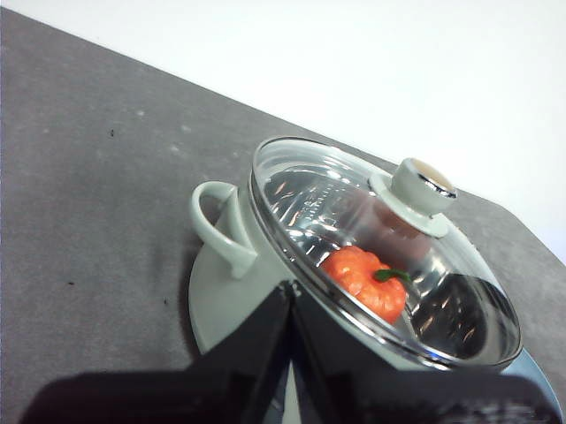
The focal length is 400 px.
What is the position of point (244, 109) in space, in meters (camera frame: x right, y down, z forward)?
(-0.087, -0.199, 0.773)

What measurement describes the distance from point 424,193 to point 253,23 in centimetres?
56.5

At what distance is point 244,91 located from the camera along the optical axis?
78.6 cm

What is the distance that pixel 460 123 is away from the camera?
925 mm

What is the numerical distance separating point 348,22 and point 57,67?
0.490 m

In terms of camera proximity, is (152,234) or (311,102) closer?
(152,234)

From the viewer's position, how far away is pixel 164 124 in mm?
575

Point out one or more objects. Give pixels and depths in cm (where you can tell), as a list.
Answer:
- pumpkin (364, 281): 31.5 cm
- side handle (222, 228)

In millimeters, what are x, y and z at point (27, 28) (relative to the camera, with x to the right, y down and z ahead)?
(-395, -278, 605)

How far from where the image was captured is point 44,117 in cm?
45.4

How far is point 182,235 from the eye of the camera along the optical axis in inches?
16.17

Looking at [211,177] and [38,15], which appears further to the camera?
[38,15]

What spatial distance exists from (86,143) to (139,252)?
171 mm

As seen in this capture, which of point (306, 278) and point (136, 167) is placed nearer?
point (306, 278)

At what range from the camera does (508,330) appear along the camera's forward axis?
307 millimetres

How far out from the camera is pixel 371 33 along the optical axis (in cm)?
76.4

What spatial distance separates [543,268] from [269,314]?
973mm

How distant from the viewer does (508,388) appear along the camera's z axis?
53 millimetres
